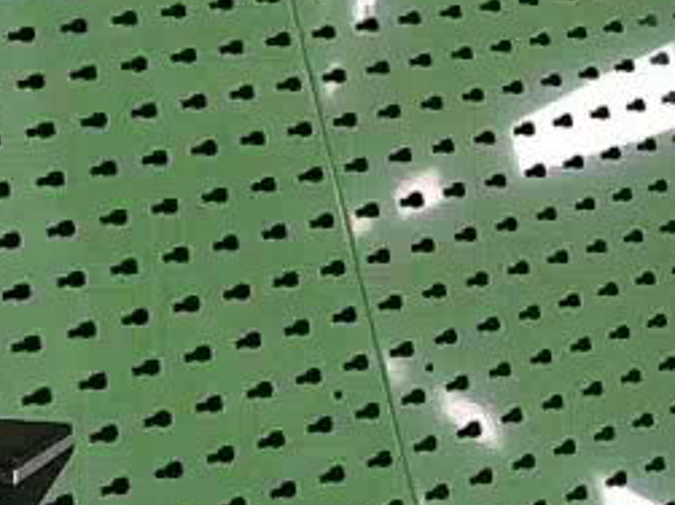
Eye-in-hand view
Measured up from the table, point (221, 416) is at 0.0 cm.
